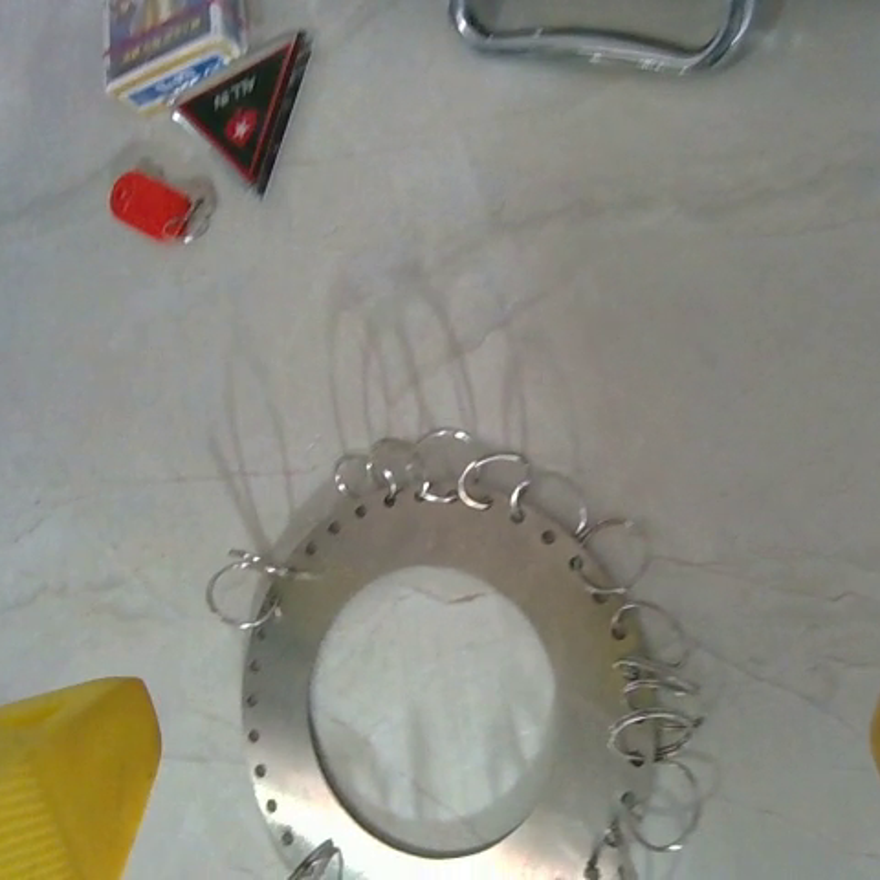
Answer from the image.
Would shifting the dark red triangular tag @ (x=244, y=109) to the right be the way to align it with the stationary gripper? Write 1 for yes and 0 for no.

1

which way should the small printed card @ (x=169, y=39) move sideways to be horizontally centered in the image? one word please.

right

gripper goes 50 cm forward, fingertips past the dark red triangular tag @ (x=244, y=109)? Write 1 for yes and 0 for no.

1

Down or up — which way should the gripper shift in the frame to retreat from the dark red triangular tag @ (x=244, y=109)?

down

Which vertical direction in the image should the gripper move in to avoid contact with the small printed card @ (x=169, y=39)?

down

